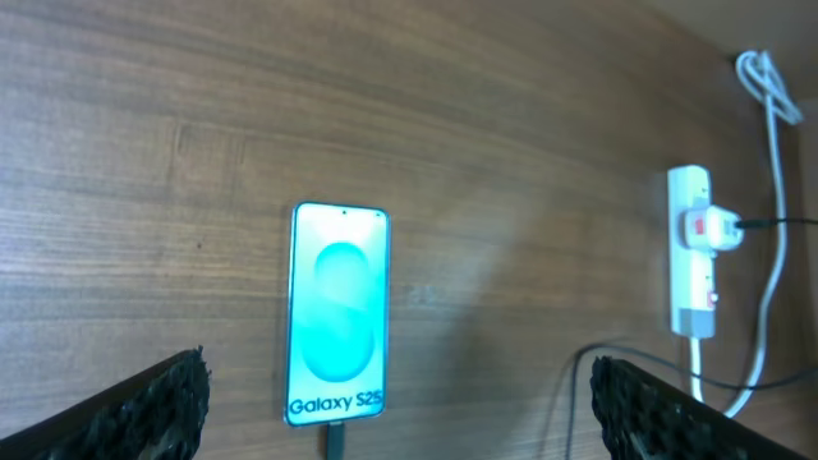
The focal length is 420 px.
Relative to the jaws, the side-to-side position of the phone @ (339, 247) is 4.8 cm to the left.
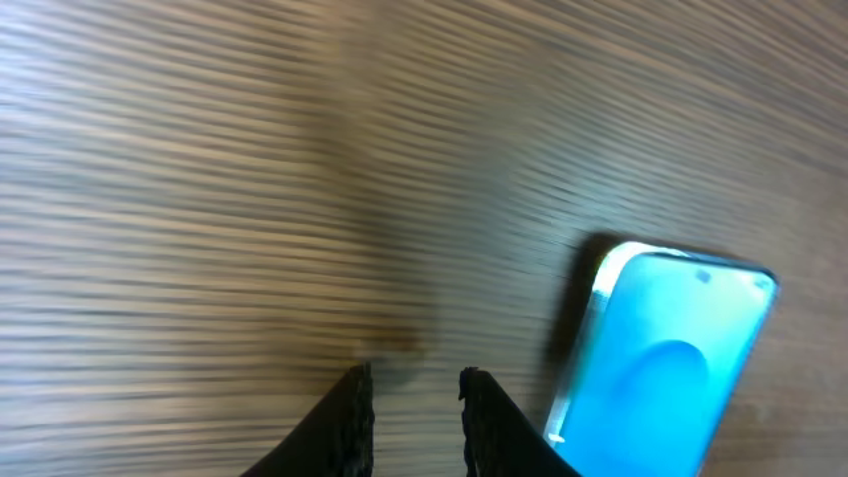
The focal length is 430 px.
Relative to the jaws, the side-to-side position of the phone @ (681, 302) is 7.3 cm to the right.
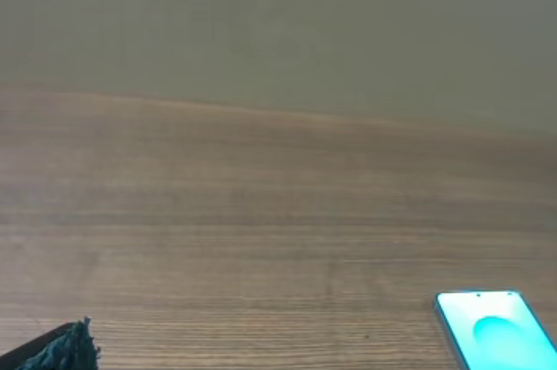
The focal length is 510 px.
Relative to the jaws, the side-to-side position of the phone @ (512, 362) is 10.6 cm to the right.
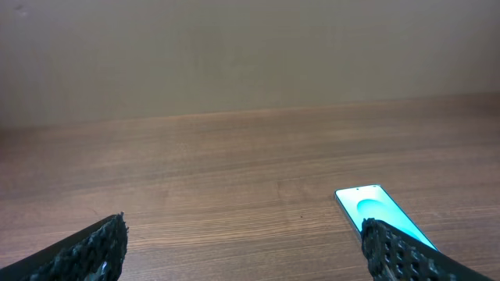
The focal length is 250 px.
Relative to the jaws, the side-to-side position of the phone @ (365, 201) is 15.0 cm to the right.
